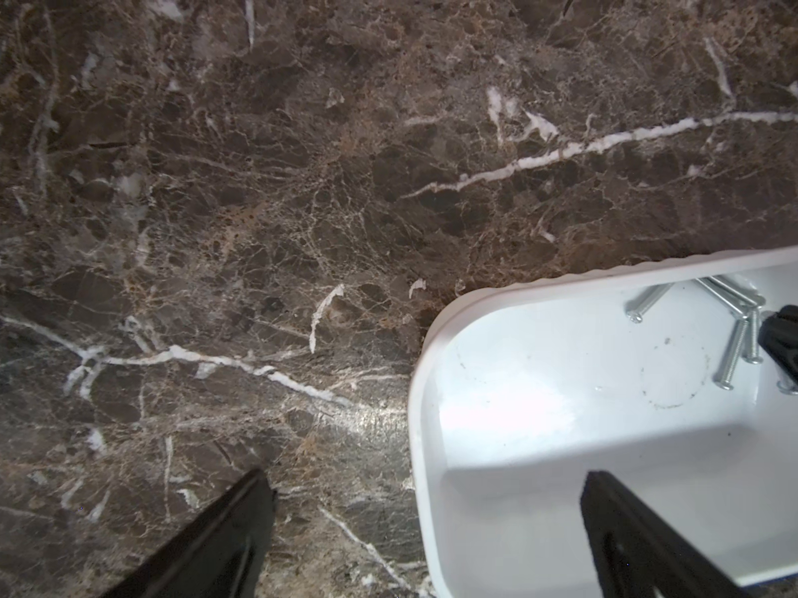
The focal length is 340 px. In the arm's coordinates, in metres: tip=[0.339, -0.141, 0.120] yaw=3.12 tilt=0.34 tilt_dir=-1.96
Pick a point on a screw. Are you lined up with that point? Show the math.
Screw: at (723, 378)
Spot straight below the gripper: (416, 414)
Error right in the picture: about 0.210 m
Error up in the picture: about -0.020 m (measured parallel to the ground, though from here the point appears above the landing spot)
Picture right, in the arm's axes = (cos(yaw), sin(yaw)) = (cos(3.12), sin(3.12)) = (-1.000, 0.022)
Picture up, in the arm's axes = (-sin(yaw), cos(yaw)) = (-0.022, -1.000)
Move = error right * picture right + error up * picture up = 0.210 * (-1.000, 0.022) + (-0.020) * (-0.022, -1.000) = (-0.210, 0.025) m
New position = tip + move = (0.339, -0.141) + (-0.210, 0.025) = (0.129, -0.116) m
Distance to move = sqrt((-0.210)^2 + 0.025^2) = 0.211 m
Lined up (within 0.02 m)? 0.211 >= 0.02, so no
